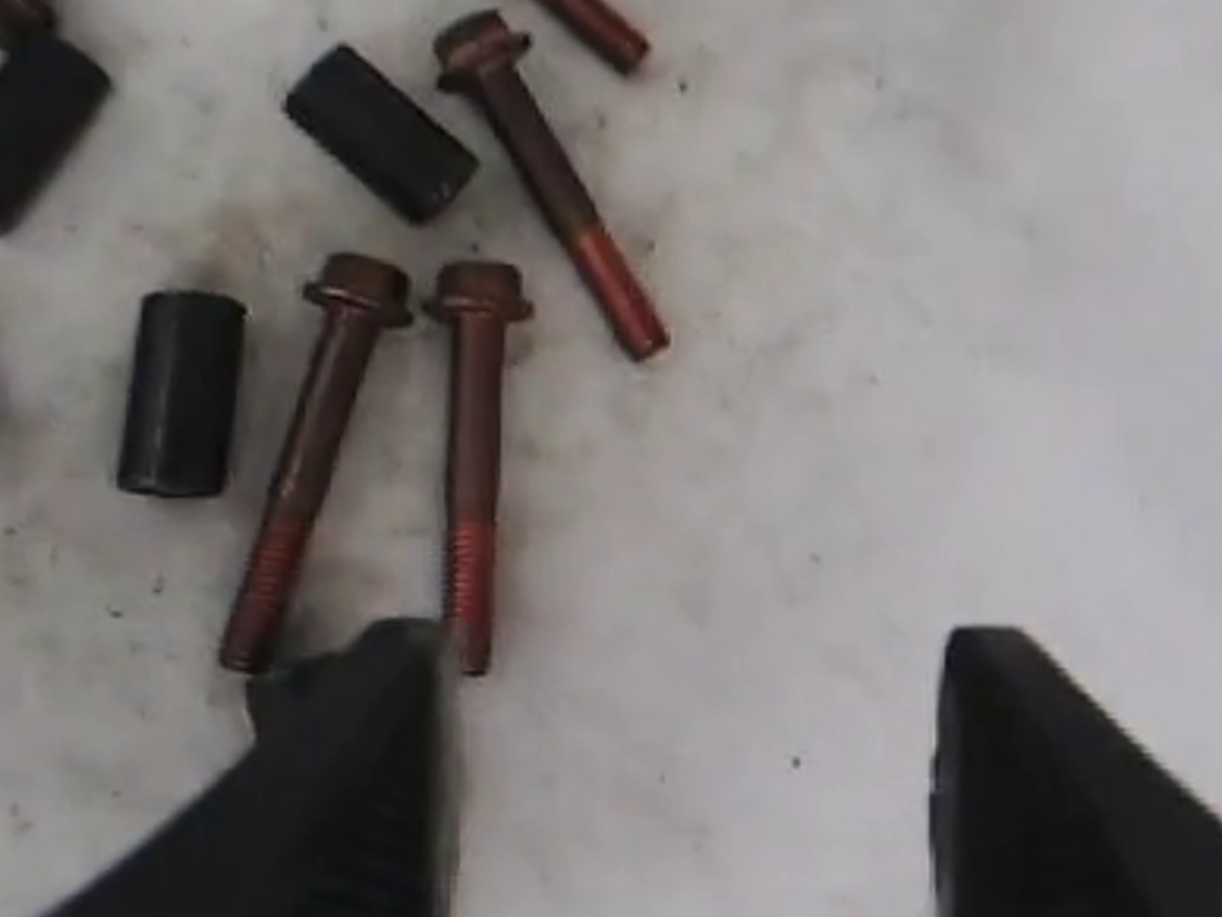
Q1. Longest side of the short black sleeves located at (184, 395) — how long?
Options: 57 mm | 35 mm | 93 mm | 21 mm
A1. 35 mm

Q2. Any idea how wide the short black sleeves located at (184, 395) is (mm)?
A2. 17 mm

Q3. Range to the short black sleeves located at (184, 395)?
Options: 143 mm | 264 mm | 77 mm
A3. 264 mm

